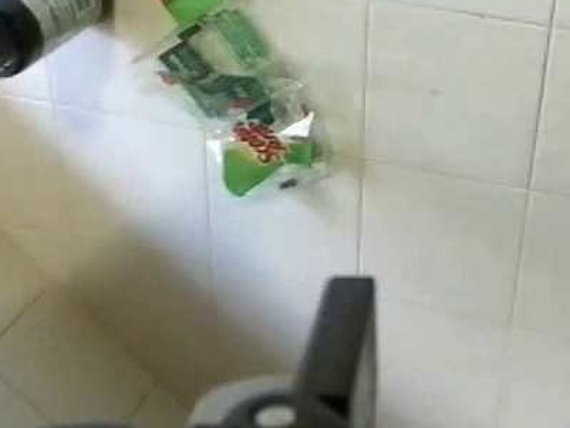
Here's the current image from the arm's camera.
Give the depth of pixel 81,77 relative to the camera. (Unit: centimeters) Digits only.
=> 71.3
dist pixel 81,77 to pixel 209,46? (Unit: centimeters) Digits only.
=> 10.4
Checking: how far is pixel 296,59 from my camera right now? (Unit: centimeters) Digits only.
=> 64.7
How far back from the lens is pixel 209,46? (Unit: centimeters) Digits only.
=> 65.7
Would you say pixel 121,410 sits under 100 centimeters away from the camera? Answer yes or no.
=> Yes
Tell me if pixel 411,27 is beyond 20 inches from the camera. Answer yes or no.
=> Yes
